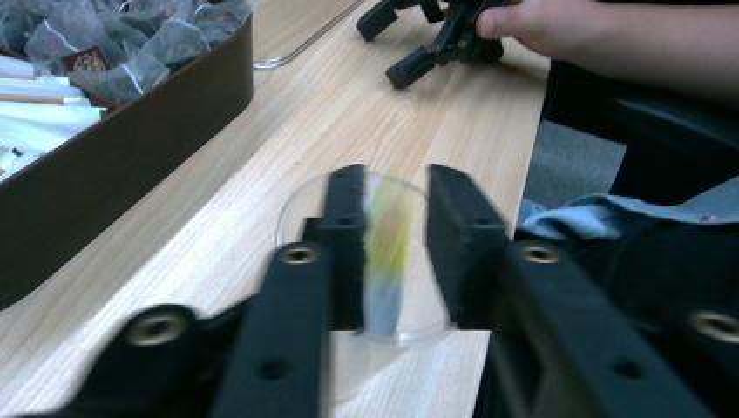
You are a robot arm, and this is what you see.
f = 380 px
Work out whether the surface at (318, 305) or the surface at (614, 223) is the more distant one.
the surface at (614, 223)
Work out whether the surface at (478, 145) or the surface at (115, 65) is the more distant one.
the surface at (478, 145)
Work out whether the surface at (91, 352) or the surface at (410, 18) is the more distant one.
the surface at (410, 18)
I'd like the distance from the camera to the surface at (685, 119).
13.7 in
